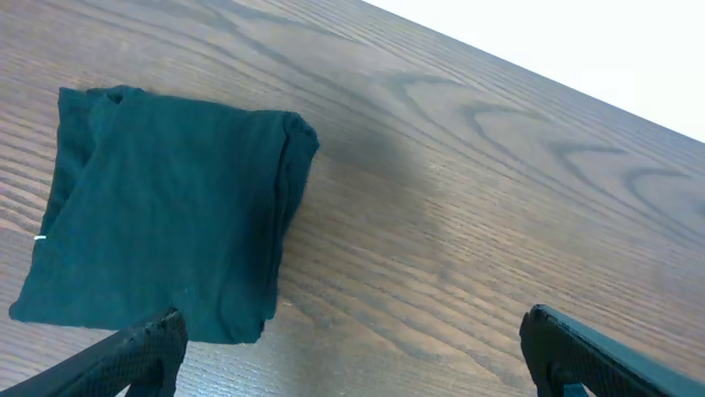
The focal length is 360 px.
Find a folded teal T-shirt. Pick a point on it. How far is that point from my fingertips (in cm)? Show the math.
Where the fingertips would meet: pixel (351, 325), depth ~ 9.5 cm
Folded teal T-shirt: pixel (166, 210), depth ~ 25.6 cm
Ahead = object depth - fingertip depth = 25.6 - 9.5 = 16.1 cm
Right of the fingertips ~ -13.5 cm
Down from the fingertips ~ -2.6 cm
Distance = sqrt(ahead**2 + right**2 + down**2) = sqrt(16.1**2 + (-13.5)**2 + (-2.6)**2) = 21.2 cm
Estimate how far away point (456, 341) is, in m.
0.29
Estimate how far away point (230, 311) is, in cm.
24.4
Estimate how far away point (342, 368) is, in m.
0.27
